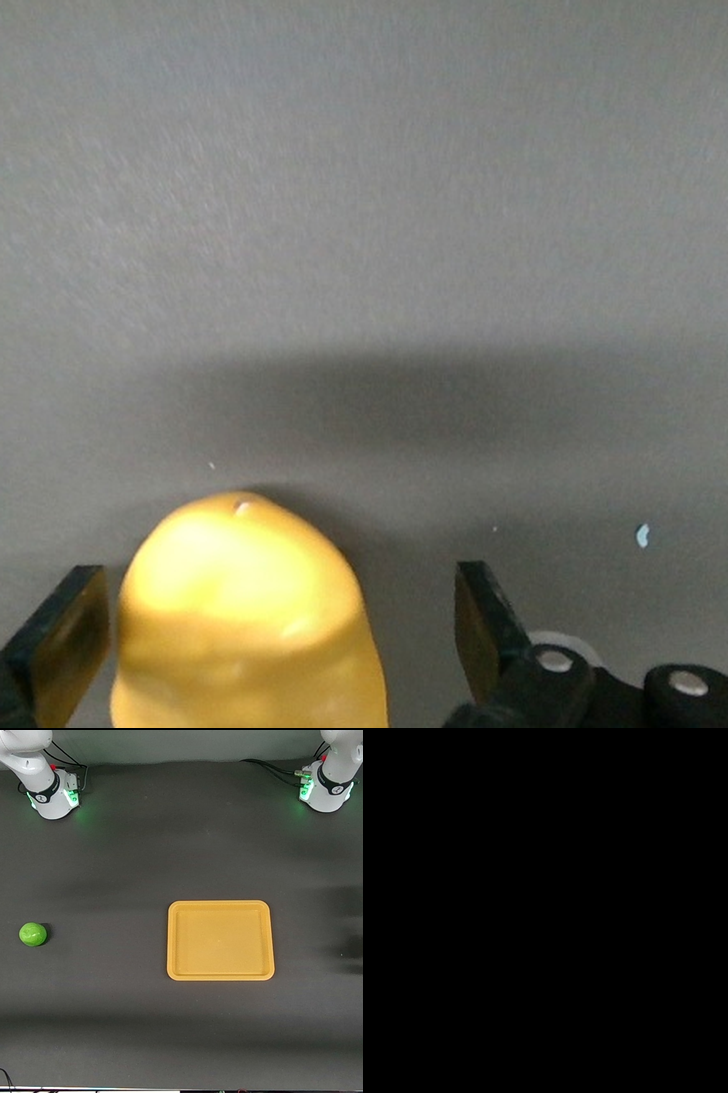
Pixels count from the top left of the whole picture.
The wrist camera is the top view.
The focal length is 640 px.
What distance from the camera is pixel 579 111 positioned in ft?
0.58

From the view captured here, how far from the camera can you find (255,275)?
17.2 cm

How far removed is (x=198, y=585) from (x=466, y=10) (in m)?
0.16

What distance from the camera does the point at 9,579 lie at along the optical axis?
6.78 inches

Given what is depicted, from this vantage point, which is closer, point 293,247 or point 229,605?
point 229,605

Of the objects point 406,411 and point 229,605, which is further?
point 406,411

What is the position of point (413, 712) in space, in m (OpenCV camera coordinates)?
(0.014, 0.103, 0.187)

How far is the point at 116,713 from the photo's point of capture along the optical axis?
14.5 cm

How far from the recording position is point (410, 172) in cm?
17.3

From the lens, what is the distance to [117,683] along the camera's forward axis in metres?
0.14

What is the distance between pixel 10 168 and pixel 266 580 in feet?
0.41

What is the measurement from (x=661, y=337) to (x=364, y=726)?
0.13 meters

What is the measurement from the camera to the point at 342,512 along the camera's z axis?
7.07 inches

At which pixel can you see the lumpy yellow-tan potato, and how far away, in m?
(245, 632), 0.137 m

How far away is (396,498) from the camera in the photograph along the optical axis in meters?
0.18

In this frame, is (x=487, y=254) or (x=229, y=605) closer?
(x=229, y=605)

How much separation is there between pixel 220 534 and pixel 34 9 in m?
0.14

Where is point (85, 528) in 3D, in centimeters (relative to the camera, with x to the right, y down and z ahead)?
(-7.8, 4.6, 17.3)
